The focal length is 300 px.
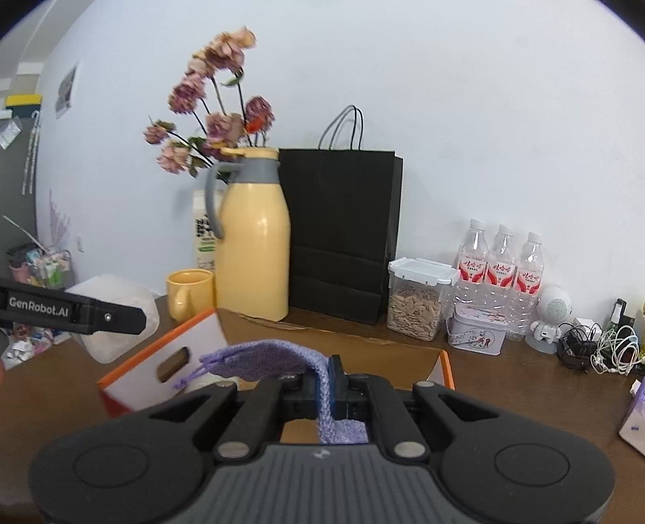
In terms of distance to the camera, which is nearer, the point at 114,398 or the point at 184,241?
the point at 114,398

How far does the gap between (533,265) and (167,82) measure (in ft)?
3.94

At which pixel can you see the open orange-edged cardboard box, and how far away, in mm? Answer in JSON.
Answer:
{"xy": [161, 363], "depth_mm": 309}

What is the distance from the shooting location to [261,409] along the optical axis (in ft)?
0.24

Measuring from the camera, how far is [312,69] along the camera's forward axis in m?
0.57

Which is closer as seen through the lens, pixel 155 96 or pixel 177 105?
pixel 177 105

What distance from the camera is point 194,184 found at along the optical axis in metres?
0.81

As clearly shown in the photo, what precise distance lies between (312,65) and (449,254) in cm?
54.9

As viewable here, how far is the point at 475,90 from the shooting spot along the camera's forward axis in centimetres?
45.8

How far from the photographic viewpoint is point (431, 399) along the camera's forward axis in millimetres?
79

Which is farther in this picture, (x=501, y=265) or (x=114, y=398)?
(x=501, y=265)

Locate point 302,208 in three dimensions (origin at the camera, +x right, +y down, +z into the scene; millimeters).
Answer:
(-42, -164, 583)

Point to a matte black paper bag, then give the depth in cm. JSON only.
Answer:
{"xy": [343, 226], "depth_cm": 55.3}

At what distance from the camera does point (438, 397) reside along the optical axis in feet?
0.27

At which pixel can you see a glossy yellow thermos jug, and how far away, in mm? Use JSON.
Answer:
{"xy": [254, 250], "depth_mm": 485}

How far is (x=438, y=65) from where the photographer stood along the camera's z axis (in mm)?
469

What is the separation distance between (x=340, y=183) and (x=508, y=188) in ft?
1.13

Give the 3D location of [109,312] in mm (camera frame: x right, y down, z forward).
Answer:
(-116, 12, 133)

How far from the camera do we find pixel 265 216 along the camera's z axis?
1.565ft

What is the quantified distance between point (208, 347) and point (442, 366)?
1.016 feet
